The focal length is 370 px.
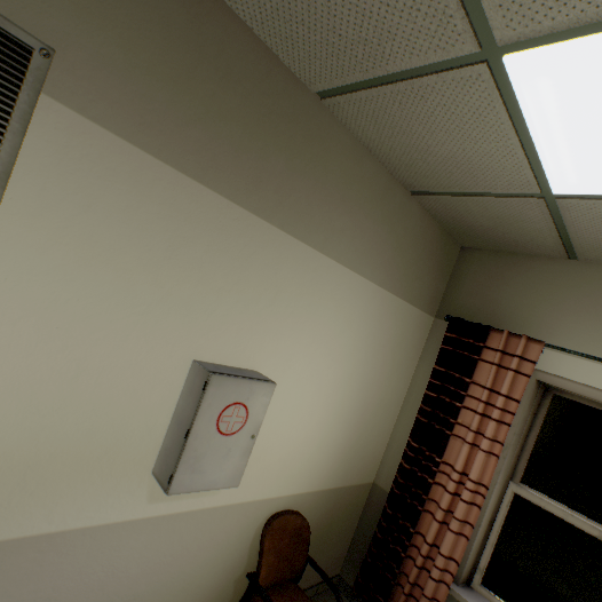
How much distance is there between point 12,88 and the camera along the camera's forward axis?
1217 millimetres

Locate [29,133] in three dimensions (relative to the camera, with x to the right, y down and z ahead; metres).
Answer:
(-0.86, -0.53, 1.27)

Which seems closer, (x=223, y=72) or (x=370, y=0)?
(x=370, y=0)

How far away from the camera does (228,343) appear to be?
6.28 ft

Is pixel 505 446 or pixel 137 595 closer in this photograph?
pixel 137 595

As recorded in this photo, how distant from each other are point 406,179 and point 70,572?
276 cm

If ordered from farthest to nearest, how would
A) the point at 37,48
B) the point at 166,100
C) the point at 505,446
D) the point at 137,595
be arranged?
the point at 505,446
the point at 137,595
the point at 166,100
the point at 37,48

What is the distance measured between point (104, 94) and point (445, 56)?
4.01 ft

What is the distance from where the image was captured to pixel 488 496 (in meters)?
2.53

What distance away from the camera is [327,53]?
160 centimetres

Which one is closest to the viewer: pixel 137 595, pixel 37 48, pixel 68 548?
pixel 37 48

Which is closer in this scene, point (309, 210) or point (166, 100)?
point (166, 100)

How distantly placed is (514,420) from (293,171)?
91.5 inches

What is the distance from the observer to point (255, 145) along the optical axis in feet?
5.85

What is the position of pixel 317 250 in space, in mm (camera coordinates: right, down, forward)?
(105, -292, 2170)

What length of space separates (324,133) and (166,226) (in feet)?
3.28

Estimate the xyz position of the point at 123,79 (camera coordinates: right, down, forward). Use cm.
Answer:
(-63, -78, 140)

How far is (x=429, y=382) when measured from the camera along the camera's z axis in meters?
2.99

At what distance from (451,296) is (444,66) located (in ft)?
7.00

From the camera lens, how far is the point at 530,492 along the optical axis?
8.09 ft

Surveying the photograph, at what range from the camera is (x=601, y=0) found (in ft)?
3.20

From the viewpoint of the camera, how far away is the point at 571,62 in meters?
1.17

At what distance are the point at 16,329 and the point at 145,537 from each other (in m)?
1.22
